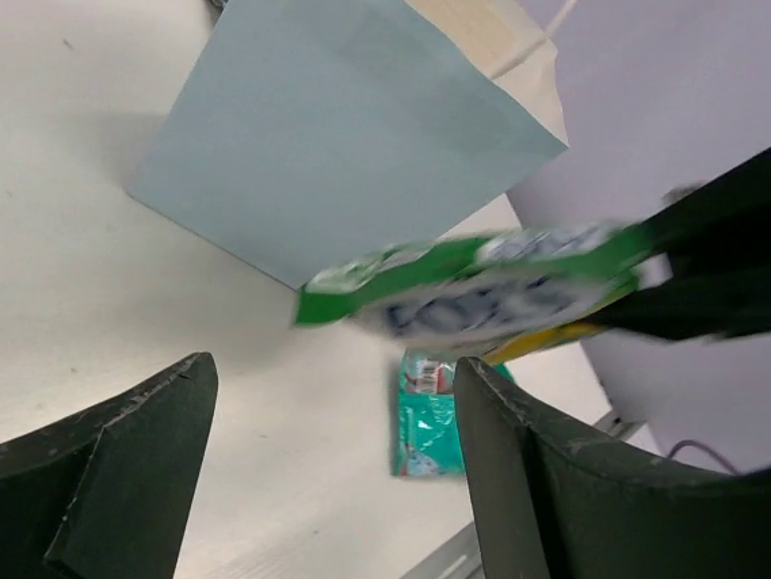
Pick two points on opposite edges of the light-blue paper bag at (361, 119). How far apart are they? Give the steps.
Real size: about 20.9 cm
Endpoints: (213, 35), (496, 195)
Size in the image = sqrt((496 - 213)^2 + (195 - 35)^2) = 325 px
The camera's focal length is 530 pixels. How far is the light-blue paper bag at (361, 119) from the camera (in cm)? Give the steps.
Distance = focal length * real size / size in the image = 530 * 20.9 / 325 = 34.1 cm
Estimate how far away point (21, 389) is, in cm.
33.8
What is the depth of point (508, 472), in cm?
9.8
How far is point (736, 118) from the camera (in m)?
0.654
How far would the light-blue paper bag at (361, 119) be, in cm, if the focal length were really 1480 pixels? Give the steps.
Distance = focal length * real size / size in the image = 1480 * 20.9 / 325 = 95.2 cm
